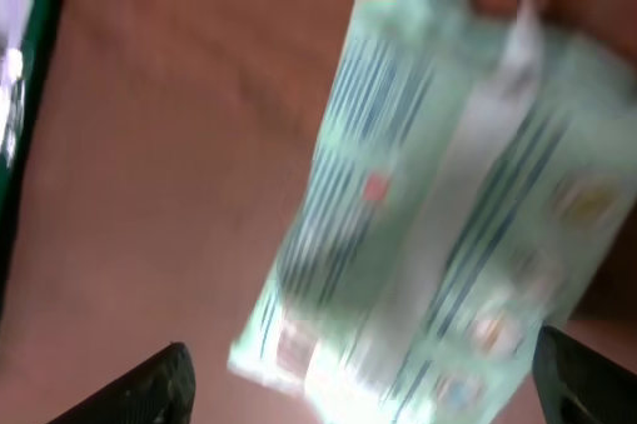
the blurred packet at (482, 214) camera distance (inches) = 4
